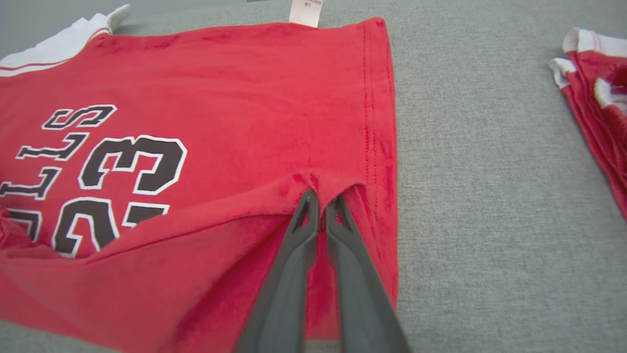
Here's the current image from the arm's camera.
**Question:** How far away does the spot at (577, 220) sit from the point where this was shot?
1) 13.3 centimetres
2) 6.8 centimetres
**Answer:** 1) 13.3 centimetres

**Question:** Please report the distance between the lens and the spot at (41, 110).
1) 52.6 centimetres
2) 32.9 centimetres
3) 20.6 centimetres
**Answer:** 3) 20.6 centimetres

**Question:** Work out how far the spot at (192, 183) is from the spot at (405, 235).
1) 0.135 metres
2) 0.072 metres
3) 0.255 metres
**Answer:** 1) 0.135 metres

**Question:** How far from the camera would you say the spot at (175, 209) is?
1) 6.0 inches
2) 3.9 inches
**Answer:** 1) 6.0 inches

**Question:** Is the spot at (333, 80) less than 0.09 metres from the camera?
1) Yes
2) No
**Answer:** 2) No

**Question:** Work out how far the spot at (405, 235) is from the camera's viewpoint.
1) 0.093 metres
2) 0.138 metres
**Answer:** 2) 0.138 metres

